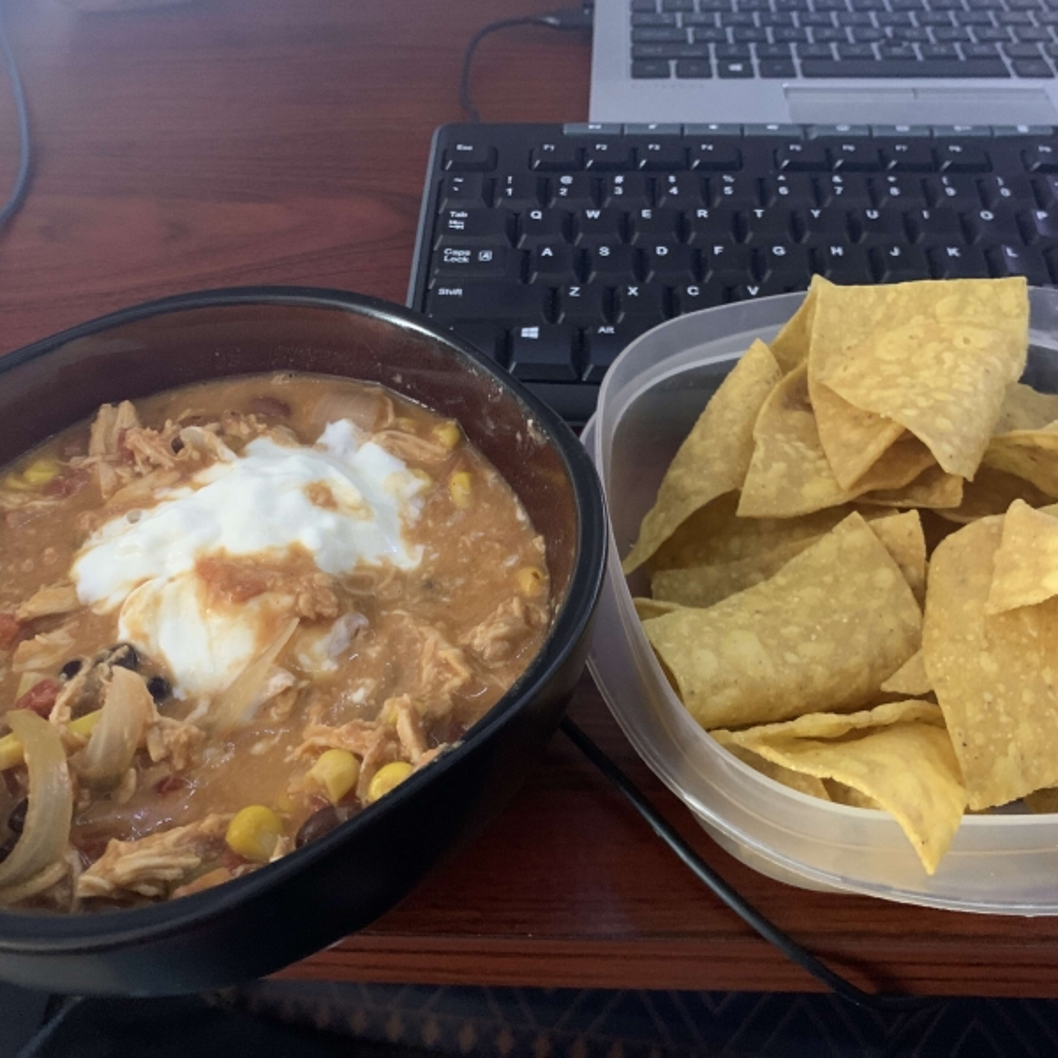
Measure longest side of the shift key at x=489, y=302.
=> about 1.5 inches
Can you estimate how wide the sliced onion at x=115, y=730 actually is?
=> about 0.4 inches
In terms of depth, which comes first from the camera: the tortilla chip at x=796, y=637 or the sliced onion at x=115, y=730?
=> the sliced onion
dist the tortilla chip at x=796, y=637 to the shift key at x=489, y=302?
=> about 5.6 inches
